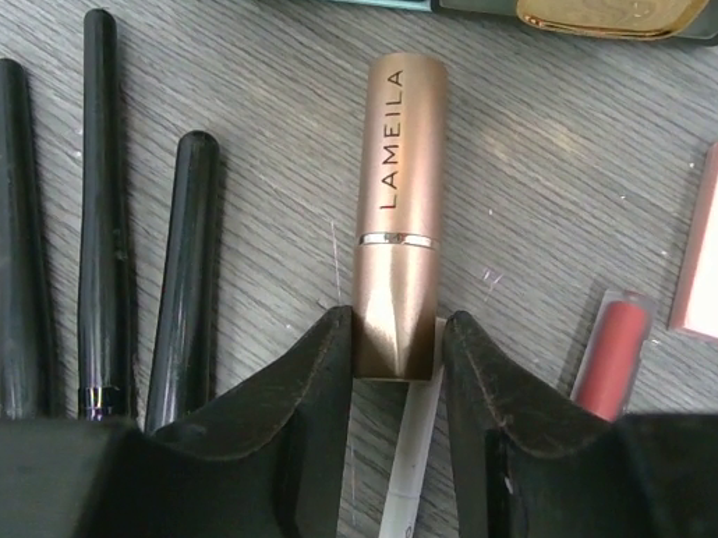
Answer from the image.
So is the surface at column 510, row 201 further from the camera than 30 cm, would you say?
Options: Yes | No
No

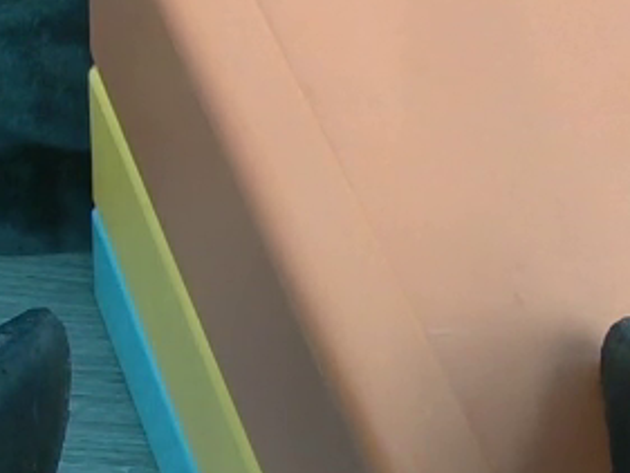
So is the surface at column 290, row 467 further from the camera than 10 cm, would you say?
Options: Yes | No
Yes

